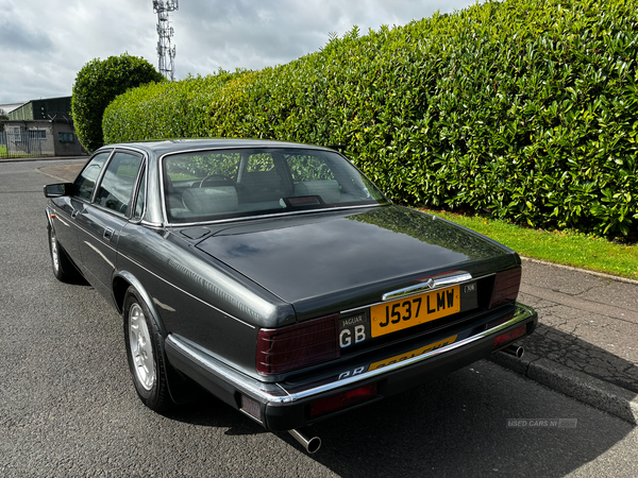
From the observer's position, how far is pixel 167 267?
8.14ft

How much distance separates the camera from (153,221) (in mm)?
2840

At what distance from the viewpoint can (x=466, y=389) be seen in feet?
10.2

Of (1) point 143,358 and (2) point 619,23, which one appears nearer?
(1) point 143,358

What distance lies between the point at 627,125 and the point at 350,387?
5.16m

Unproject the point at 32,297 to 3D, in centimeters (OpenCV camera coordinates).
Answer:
(-284, 58, 479)

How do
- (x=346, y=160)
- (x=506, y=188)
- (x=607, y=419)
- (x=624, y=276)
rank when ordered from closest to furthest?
1. (x=607, y=419)
2. (x=346, y=160)
3. (x=624, y=276)
4. (x=506, y=188)

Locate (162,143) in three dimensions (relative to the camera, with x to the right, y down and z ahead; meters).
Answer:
(-1.12, -0.68, 3.44)

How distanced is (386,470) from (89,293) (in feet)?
12.4

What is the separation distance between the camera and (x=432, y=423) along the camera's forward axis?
2.73m

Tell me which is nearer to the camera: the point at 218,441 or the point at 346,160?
the point at 218,441

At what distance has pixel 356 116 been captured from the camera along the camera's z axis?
339 inches

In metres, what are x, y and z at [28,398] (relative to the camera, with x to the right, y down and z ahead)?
(-1.79, 0.98, 2.97)

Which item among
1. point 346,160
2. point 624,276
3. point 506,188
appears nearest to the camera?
point 346,160

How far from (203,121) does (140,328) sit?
37.8 ft

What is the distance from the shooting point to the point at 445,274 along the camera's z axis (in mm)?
2346

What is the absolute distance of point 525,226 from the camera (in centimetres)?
698

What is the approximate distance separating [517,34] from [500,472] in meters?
5.78

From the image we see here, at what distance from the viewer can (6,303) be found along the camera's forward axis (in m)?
4.64

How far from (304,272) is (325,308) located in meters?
0.23

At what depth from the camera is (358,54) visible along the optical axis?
347 inches

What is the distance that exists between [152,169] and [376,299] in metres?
1.74

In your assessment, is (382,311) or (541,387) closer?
(382,311)
